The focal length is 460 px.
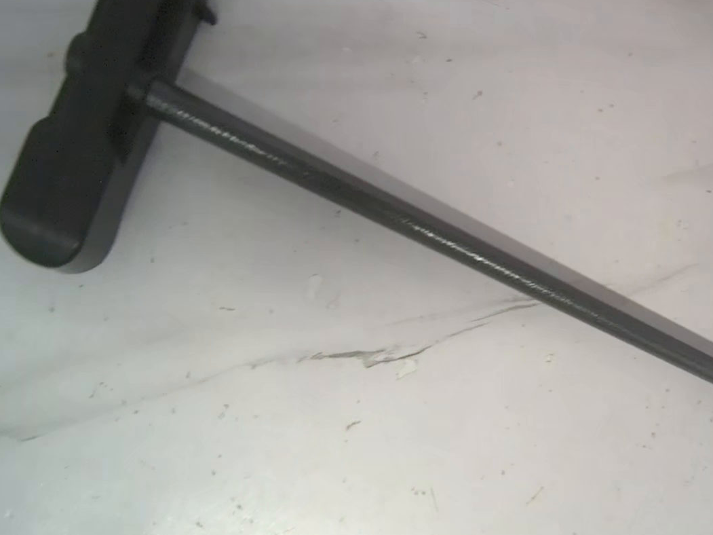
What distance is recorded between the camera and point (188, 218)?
0.633ft

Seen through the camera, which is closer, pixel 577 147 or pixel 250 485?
pixel 250 485

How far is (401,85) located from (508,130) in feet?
0.184

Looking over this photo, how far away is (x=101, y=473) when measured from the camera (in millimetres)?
181

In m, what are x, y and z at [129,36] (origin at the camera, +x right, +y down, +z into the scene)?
(-0.074, -0.070, 0.167)

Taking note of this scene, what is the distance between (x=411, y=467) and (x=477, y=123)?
0.156m

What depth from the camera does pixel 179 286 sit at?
0.191m

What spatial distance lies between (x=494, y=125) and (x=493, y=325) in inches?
3.56

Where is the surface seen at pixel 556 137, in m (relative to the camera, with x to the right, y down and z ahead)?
(0.101, -0.060, 0.229)

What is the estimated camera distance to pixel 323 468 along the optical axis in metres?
0.198

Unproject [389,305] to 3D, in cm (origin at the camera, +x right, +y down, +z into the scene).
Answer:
(1.6, 1.7, 20.8)

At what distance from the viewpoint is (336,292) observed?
20.3 centimetres

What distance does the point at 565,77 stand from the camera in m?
0.232

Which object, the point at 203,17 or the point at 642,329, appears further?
the point at 642,329

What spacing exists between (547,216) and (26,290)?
0.738ft

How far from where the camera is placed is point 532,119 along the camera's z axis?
227 millimetres

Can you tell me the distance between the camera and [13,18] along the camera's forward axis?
0.183 meters

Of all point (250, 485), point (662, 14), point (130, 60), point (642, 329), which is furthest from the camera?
point (662, 14)

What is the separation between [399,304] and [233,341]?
7.3 cm

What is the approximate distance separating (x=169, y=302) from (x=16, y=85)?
87mm

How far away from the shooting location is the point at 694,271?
24.5 cm

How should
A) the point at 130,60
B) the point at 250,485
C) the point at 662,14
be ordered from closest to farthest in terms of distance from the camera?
the point at 130,60 < the point at 250,485 < the point at 662,14
